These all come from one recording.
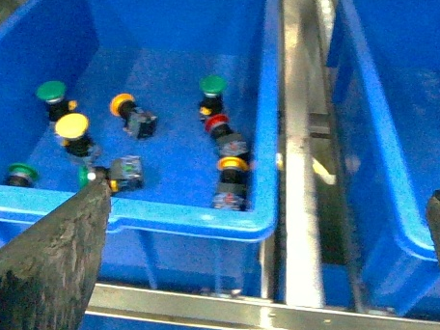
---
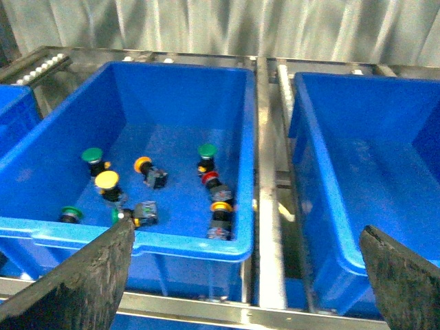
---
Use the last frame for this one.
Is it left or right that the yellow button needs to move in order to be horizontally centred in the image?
Right.
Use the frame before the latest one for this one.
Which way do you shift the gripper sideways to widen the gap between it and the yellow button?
Right.
